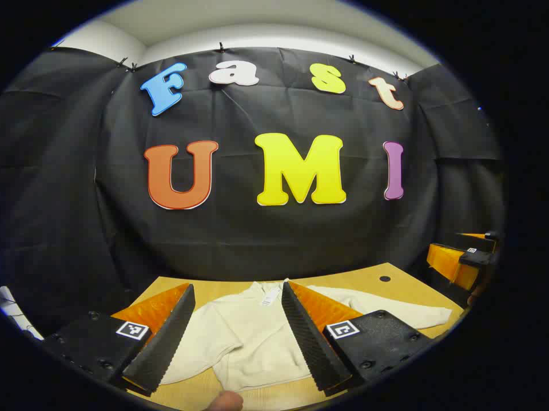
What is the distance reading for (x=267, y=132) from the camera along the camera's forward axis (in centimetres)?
63.3

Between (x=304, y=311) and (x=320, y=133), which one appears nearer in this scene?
(x=304, y=311)

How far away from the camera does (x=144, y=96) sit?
58.3 centimetres

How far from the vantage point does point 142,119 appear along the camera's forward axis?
0.59 meters

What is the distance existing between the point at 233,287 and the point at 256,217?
1.037 ft

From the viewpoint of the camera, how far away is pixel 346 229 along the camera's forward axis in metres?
0.68

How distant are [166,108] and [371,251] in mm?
1148

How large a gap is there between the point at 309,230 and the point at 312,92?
0.66 metres

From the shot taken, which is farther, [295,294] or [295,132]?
[295,132]

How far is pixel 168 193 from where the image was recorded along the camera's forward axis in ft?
2.02

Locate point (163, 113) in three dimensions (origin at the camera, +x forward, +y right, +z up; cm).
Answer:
(60.5, -46.5, 47.9)

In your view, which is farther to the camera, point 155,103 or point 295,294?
point 155,103

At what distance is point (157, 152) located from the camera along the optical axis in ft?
2.00

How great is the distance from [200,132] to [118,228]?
1.950 ft

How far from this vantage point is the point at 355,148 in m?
0.65

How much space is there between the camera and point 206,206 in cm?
63.6

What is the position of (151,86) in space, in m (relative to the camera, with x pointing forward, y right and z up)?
(0.574, -0.571, 0.707)
